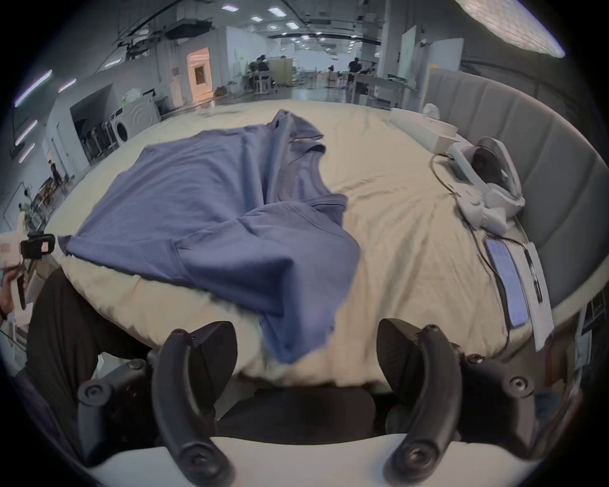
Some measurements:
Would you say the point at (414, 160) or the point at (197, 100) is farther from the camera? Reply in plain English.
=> Of the point at (414, 160) and the point at (197, 100), the more remote from the camera is the point at (197, 100).
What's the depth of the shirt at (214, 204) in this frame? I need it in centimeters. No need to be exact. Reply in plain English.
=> Looking through the camera, the shirt at (214, 204) is about 22 cm away.
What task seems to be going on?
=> Folding or arranging a garment
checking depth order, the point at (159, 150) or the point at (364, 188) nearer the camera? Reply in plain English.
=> For the point at (159, 150) versus the point at (364, 188), closer to the camera is the point at (364, 188).
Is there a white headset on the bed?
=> Yes, a white headset is on the right side of the bed.
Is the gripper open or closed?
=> Wide open
